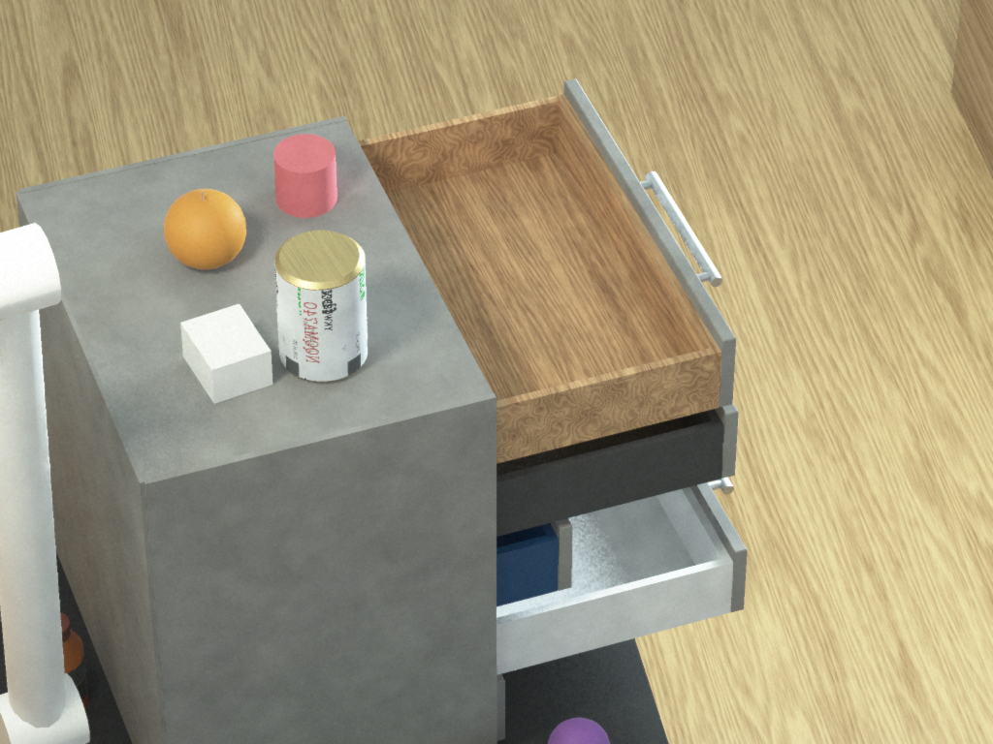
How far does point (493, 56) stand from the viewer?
5.344 m

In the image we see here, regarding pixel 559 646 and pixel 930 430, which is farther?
pixel 930 430

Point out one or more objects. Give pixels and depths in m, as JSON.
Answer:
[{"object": "box", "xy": [226, 354], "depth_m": 3.177}, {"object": "can", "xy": [321, 305], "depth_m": 3.147}]

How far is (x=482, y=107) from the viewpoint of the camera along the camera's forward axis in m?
5.261

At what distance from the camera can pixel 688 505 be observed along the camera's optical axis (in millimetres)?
3515

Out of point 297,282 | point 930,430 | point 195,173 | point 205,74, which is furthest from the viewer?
point 205,74

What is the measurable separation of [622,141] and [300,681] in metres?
1.985

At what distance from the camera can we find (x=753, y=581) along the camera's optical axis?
458.9 cm

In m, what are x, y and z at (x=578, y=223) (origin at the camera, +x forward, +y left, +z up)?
(3.491, -0.074, 0.135)

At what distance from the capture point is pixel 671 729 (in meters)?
4.414

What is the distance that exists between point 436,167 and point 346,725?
20.48 inches

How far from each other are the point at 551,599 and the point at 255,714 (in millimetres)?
317

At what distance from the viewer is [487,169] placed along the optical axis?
3.547 metres

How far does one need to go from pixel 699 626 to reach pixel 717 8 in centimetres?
120.6

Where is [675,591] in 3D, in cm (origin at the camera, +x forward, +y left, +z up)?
(345.0, -16.0, -19.6)

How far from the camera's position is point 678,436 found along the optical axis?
332.0 centimetres

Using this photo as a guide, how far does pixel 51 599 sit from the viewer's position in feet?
10.427

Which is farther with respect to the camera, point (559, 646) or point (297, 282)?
point (559, 646)
